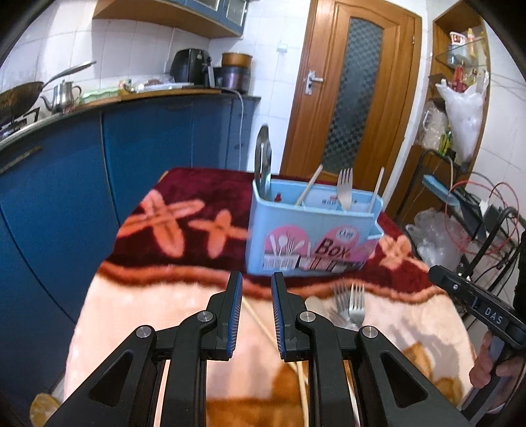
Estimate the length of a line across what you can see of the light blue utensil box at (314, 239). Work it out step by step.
Real size ≈ 12.3 cm
Edges: (311, 275), (320, 184)
Size in the image = √((320 − 311)² + (275 − 184)²) = 91 px
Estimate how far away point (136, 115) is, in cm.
51.5
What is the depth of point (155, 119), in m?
0.604
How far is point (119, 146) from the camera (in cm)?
50.7
